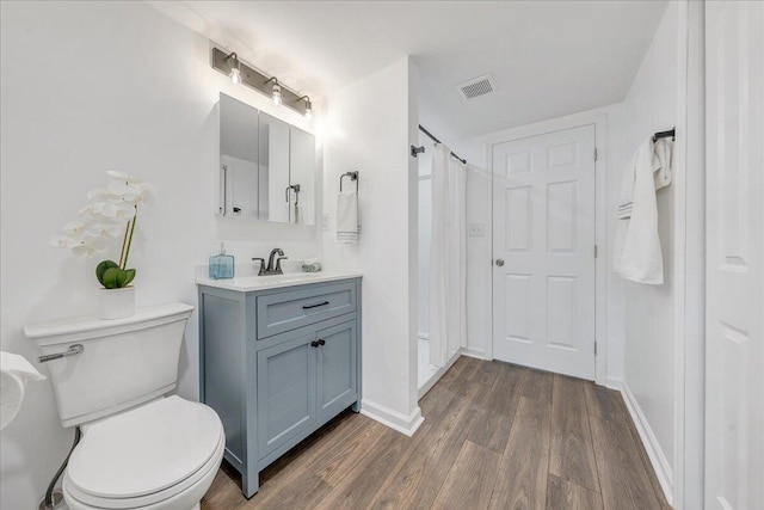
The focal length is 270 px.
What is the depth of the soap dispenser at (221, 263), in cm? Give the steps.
Edges: (221, 243), (221, 279)
True size ~ 19.7 cm
Apparent size = 279 - 243 = 36 px
Distance = focal length * true size / apparent size = 270 * 19.7 / 36 = 147.8 cm
